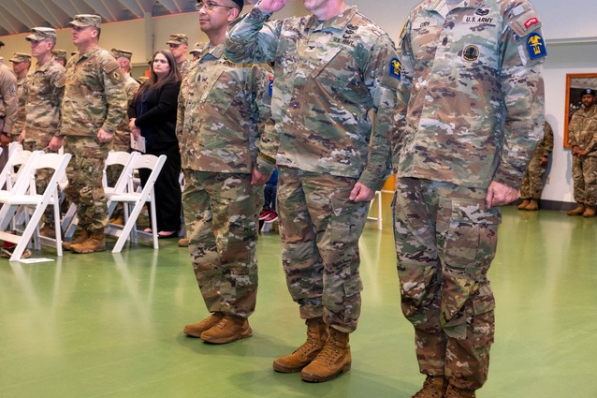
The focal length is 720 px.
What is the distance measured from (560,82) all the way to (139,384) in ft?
31.5

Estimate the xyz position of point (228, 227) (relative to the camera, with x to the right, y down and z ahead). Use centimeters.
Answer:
(-33, 13, 352)

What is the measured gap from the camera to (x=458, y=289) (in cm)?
242

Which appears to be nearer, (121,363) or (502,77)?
(502,77)

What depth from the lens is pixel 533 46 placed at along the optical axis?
235 cm

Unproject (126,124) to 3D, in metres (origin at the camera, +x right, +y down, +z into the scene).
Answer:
(-1.86, -0.82, 7.96)

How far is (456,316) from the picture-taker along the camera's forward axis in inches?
96.2

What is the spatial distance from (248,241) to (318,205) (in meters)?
0.69

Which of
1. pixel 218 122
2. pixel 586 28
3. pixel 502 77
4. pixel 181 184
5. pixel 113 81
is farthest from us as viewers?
pixel 586 28

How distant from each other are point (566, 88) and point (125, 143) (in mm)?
6716

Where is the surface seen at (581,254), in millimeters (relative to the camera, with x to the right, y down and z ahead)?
(2680, 524, 6713)

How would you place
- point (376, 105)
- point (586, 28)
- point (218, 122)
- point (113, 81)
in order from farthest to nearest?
point (586, 28)
point (113, 81)
point (218, 122)
point (376, 105)

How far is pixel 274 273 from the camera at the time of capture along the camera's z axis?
534 cm

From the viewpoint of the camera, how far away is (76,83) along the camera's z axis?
19.1 feet

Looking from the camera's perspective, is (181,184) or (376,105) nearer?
(376,105)

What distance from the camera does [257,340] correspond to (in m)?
3.70

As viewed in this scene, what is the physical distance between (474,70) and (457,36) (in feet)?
0.46

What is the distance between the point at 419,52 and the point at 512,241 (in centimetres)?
533

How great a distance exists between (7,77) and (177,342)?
414 cm

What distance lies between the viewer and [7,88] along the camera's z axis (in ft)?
22.3

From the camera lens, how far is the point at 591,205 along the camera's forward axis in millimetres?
10433

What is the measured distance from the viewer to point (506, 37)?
2.41 metres
